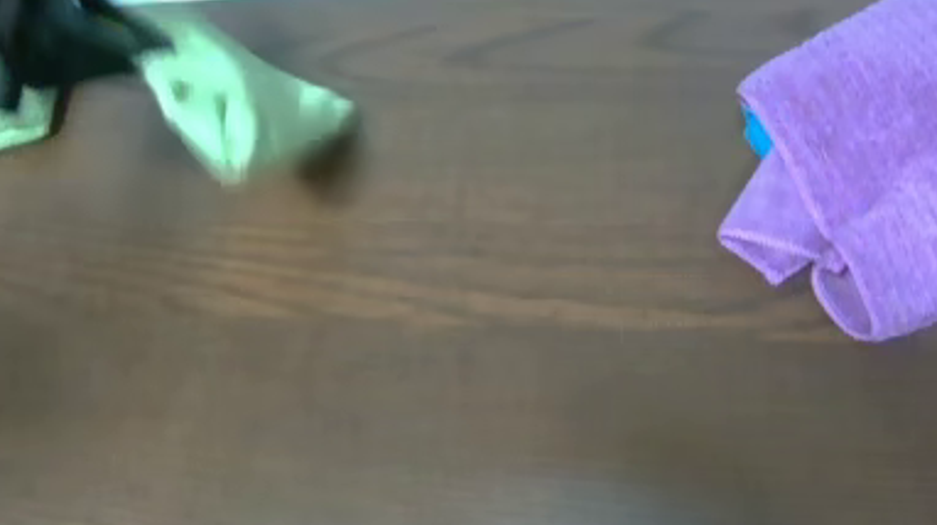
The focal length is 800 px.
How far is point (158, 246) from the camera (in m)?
0.527
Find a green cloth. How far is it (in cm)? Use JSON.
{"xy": [253, 116], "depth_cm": 43.8}
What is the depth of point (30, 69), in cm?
40.6
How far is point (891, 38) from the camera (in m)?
0.394
